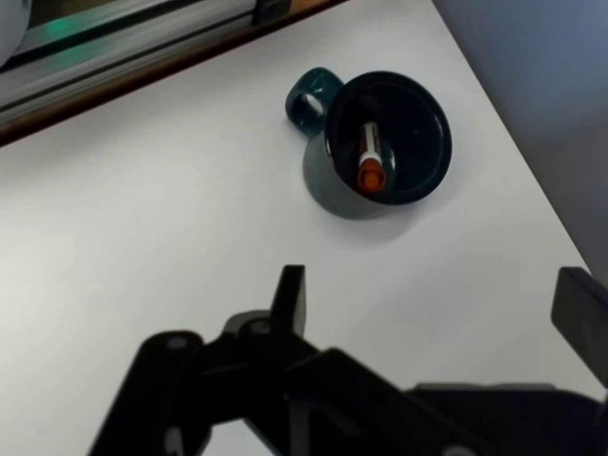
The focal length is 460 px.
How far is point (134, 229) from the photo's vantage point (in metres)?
0.38

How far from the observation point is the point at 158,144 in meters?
0.40

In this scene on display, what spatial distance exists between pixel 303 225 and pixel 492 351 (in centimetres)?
21.7

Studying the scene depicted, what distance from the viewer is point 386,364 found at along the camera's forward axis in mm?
403

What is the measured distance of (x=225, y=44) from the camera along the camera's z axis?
1.385 ft

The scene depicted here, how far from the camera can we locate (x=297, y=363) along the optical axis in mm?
94

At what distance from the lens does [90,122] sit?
38.6 cm

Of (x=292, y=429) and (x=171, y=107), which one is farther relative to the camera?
(x=171, y=107)

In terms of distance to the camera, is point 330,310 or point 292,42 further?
point 292,42

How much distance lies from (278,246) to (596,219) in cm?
90.0

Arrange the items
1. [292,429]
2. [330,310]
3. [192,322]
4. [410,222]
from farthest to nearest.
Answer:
[410,222] → [330,310] → [192,322] → [292,429]

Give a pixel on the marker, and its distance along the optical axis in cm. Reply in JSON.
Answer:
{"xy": [369, 155], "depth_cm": 33.9}

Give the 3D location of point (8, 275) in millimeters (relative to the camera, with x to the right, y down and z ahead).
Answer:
(-213, 34, 354)

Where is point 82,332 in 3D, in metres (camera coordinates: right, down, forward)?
(-0.163, 0.078, 0.358)

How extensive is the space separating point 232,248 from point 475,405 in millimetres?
320

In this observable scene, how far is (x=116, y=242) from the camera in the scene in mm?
375

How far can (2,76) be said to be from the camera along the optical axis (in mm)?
336

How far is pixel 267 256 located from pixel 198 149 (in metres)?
0.11
